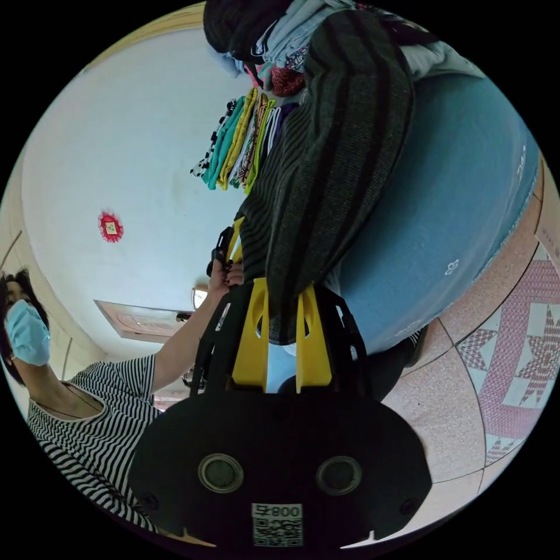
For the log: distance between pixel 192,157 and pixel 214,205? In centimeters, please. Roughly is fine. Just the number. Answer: 38
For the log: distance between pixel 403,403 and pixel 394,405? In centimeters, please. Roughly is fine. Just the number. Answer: 7
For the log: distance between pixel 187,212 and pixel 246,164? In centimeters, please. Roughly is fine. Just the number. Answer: 79
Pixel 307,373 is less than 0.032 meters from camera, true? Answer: No.
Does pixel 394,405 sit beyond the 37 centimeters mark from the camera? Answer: Yes.
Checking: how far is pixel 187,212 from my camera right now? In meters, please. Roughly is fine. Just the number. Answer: 1.00
